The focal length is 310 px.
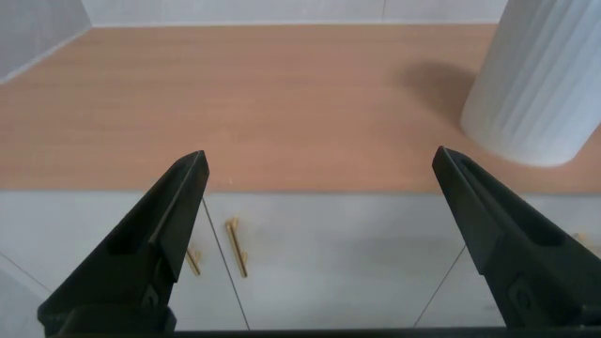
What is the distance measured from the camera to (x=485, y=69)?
1.204ft

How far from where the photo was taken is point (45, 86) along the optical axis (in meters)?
0.560

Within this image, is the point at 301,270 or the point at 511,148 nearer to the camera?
the point at 511,148

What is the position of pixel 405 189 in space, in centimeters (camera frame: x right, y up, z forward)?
(12.6, -2.0, 35.9)

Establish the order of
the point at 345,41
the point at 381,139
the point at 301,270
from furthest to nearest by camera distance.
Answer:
the point at 345,41 > the point at 301,270 > the point at 381,139

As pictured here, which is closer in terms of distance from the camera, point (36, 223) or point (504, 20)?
point (504, 20)

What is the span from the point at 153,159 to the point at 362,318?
0.612 metres

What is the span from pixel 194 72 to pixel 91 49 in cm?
30.7

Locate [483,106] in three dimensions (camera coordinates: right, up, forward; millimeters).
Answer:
(232, 83, 378)

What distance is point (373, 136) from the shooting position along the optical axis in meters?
0.431

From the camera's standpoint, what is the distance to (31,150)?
421mm

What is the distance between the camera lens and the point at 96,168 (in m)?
0.391

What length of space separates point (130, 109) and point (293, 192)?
12.89 inches

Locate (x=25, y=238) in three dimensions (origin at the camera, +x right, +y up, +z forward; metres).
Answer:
(-0.429, -0.103, 0.468)

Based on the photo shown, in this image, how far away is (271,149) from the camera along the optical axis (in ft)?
1.354

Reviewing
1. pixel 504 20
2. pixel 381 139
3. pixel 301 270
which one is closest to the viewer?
pixel 504 20

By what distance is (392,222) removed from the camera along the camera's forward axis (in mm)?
413

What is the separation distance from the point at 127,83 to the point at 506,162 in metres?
0.634

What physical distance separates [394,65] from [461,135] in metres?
0.242

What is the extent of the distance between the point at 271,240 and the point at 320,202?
125mm

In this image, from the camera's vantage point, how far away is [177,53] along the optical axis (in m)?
0.664

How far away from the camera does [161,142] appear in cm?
42.8
